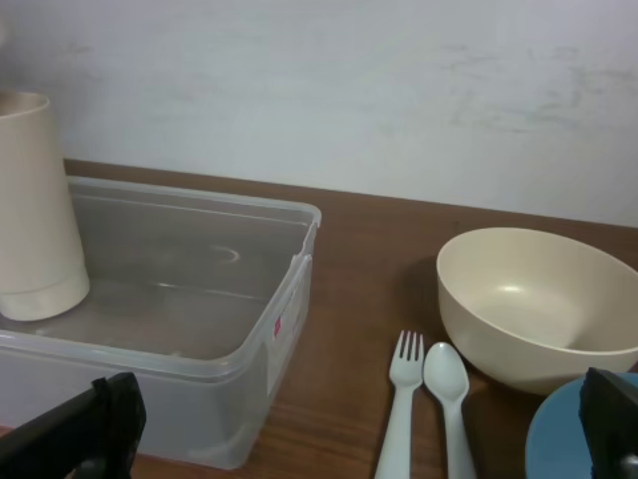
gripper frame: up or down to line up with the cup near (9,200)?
Down
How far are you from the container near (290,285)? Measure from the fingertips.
About 180 mm
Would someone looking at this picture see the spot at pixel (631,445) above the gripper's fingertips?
No
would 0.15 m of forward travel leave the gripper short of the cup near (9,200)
Yes
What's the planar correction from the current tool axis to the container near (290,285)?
39 mm to the left, 68 mm down
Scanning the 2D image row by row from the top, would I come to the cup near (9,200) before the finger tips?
Yes
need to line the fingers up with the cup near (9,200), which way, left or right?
Left
